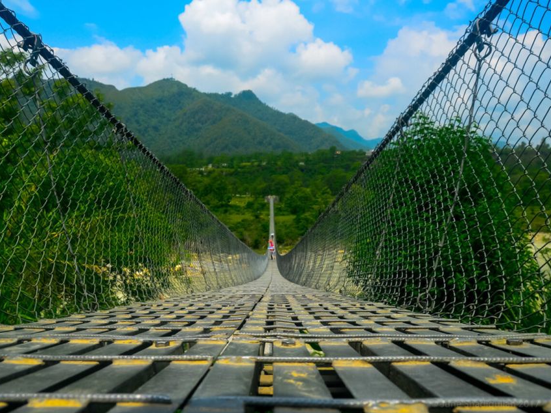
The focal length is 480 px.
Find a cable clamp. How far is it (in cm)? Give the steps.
Location: (34, 49)
Edges: (29, 72), (33, 34)
Size in the image = √((33 − 29)² + (72 − 34)²) = 38 px
Actual size ≈ 12.0 cm
Depth = focal length × actual size ÷ size in the image = 480 × 12.0 ÷ 38 = 151.6 cm
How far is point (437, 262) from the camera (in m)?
1.701
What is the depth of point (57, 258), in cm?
180.0
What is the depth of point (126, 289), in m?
2.151
